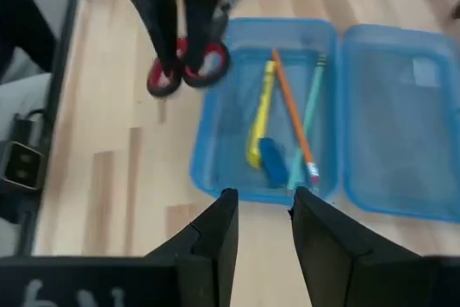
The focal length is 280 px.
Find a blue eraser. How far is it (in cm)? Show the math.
Location: (275, 168)
Edges: (263, 138), (282, 185)
Apparent span = √((282 - 263)² + (185 - 138)²) = 51 px
Physical span ≈ 5.3 cm
Distance from the camera = focal length × physical span / apparent span = 280 × 5.3 / 51 = 29.1 cm
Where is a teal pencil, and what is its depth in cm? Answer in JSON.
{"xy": [296, 174], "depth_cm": 28.7}
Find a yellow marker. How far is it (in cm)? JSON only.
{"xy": [257, 130], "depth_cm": 30.2}
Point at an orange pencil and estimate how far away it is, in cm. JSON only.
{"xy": [286, 90], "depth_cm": 32.4}
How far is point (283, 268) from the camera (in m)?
0.256
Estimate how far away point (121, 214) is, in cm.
29.0
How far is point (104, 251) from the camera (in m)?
0.276
